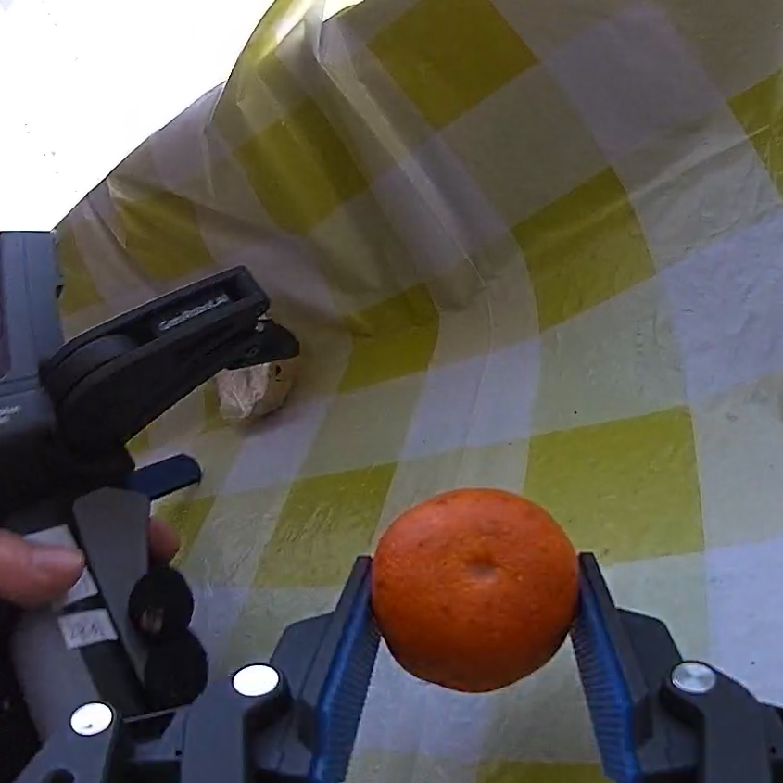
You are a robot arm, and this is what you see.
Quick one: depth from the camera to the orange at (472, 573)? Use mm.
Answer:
The distance from the camera to the orange at (472, 573) is 101mm.
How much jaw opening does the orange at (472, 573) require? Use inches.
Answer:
The width across the orange at (472, 573) works out to 1.5in.
